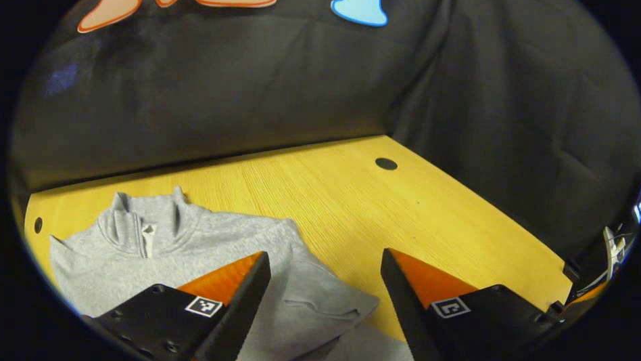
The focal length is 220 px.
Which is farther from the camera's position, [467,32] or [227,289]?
[467,32]

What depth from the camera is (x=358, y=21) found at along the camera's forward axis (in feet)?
0.99

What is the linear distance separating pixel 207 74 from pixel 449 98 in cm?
59.9

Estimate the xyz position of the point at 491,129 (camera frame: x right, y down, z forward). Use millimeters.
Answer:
(447, -144, 419)

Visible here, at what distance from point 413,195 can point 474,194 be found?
0.17 meters

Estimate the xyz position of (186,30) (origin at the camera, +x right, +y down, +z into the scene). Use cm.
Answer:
(-19.2, -23.2, 18.7)

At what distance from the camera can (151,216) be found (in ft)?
0.70

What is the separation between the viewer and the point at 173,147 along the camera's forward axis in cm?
29.9

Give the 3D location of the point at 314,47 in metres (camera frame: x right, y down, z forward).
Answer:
(-0.013, -0.257, 0.308)

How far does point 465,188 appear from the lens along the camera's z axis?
0.39m

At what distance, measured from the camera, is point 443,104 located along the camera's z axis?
522mm

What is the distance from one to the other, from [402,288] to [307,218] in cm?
19.5

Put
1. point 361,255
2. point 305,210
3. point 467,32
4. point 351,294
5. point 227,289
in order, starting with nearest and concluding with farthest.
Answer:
point 227,289, point 351,294, point 361,255, point 305,210, point 467,32

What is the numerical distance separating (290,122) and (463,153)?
1.613 ft

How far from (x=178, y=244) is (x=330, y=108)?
0.37 m

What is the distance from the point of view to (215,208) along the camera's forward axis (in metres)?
0.27

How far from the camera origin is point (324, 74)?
0.35 m

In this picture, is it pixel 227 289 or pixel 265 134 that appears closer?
pixel 227 289

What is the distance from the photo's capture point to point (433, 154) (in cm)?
60.7

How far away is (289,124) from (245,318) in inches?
14.34

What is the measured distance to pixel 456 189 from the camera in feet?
1.27

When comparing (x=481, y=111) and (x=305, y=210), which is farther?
(x=481, y=111)

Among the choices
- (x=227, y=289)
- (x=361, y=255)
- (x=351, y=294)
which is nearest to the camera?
(x=227, y=289)
